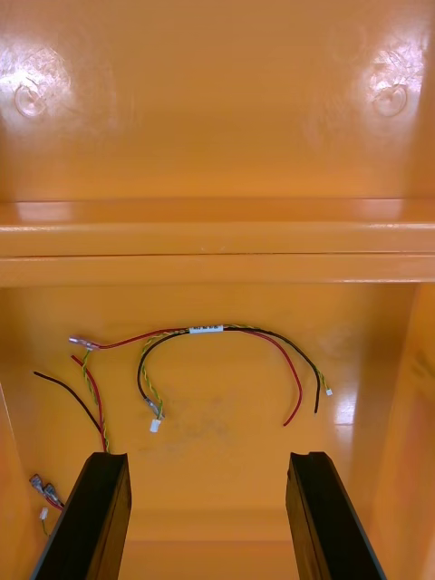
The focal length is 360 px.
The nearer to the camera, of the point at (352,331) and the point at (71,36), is the point at (71,36).
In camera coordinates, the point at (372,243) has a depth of 16.9 cm.
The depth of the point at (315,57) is 19.7 cm.
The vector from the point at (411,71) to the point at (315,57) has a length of 5.6 cm.
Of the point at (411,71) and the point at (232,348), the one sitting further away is the point at (232,348).
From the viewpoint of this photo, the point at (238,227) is 16.7 cm away.
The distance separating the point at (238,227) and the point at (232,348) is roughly 11.5 cm.
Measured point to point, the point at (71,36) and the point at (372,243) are 19.4 cm apart.
